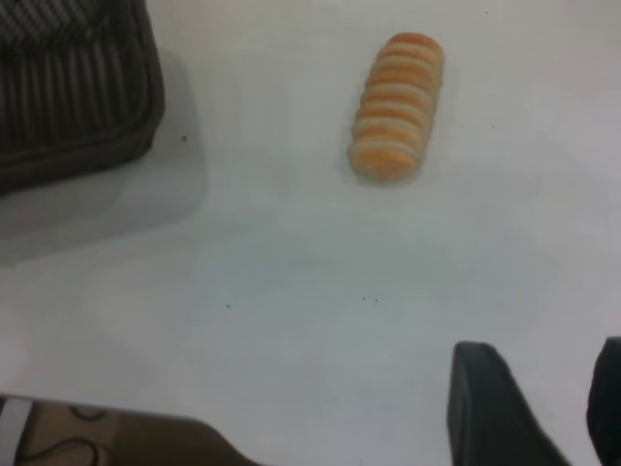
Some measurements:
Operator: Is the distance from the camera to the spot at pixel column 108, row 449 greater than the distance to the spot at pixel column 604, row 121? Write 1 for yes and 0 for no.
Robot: 1
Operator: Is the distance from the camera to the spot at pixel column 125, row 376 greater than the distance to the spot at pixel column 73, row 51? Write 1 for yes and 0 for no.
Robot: 0
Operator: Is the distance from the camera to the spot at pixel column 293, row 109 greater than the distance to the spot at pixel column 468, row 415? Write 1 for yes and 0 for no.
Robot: 1
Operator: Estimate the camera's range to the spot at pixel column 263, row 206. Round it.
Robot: 50cm
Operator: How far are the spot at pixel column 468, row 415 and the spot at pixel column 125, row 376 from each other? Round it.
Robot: 38cm
